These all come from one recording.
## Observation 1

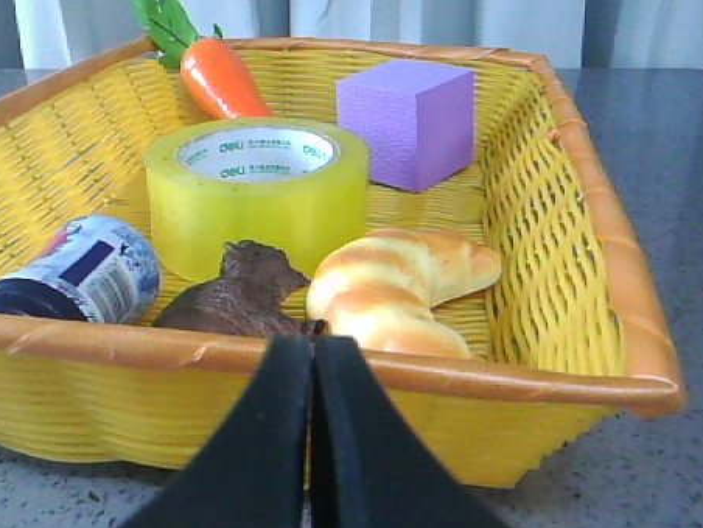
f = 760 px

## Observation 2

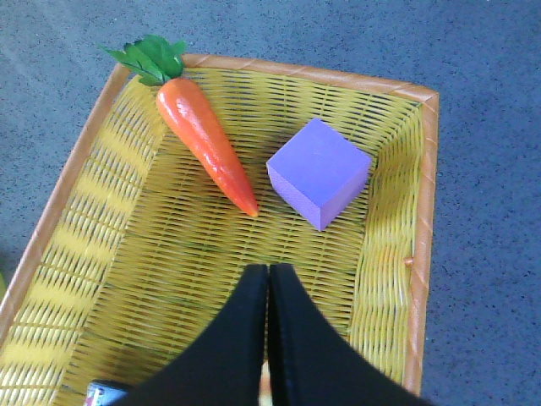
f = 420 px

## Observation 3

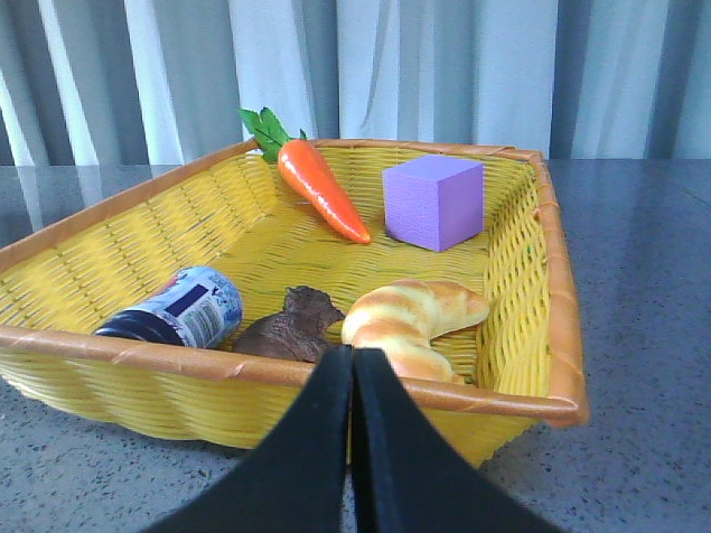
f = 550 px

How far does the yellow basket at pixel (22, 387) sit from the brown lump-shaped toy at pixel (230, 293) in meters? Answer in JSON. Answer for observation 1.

{"estimate_m": 0.087}

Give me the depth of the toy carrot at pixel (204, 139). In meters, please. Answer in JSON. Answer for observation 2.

{"estimate_m": 0.366}

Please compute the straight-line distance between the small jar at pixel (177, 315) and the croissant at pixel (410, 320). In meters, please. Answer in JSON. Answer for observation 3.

{"estimate_m": 0.119}

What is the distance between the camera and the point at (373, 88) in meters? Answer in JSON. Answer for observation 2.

{"estimate_m": 0.359}

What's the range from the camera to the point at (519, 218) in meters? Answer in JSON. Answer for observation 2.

{"estimate_m": 0.376}

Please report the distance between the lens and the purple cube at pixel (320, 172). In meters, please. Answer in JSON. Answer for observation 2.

{"estimate_m": 0.328}

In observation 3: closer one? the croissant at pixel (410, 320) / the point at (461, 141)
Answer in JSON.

{"estimate": "croissant at pixel (410, 320)"}

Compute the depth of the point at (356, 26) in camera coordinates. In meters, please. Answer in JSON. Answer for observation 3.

{"estimate_m": 0.672}

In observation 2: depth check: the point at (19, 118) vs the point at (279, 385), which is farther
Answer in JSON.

{"estimate": "point at (19, 118)"}

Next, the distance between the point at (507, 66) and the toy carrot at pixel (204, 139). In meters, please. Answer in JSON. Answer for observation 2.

{"estimate_m": 0.325}

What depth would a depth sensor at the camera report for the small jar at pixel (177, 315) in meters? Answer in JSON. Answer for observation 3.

{"estimate_m": 0.273}

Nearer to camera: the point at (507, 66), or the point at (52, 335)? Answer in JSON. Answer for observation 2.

{"estimate": "point at (52, 335)"}

